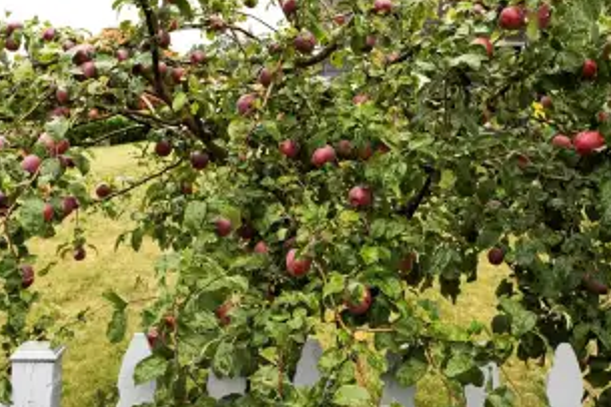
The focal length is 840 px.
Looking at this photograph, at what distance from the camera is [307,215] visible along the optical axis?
1.59m

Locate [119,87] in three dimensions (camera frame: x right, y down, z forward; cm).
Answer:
(-44, -28, 199)

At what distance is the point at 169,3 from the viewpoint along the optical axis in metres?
1.70

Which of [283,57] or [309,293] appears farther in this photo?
[283,57]

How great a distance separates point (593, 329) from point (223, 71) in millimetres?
1230

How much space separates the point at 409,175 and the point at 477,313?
158 inches

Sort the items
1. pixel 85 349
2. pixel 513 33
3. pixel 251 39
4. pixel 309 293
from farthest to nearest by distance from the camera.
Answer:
pixel 85 349
pixel 251 39
pixel 513 33
pixel 309 293

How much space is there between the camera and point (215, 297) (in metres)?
1.45

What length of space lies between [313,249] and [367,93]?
0.61 m

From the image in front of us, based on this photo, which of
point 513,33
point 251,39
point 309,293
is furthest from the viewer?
point 251,39

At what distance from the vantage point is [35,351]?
1.80 meters

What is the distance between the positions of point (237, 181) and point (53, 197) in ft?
1.29

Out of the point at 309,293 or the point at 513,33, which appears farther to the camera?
the point at 513,33

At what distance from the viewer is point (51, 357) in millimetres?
1797

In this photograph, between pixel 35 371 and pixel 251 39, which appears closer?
pixel 35 371

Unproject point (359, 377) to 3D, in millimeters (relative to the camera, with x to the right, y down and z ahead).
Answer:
(101, 325, 1619)

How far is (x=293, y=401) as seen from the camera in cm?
145

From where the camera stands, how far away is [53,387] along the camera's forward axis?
1.81 metres

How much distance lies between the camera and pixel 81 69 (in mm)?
1917

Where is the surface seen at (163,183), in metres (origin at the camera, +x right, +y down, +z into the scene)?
(-0.44, -0.06, 2.61)

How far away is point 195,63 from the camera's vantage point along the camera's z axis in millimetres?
2341

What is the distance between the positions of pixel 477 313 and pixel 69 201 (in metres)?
4.34

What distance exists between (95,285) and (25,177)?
4.79 m
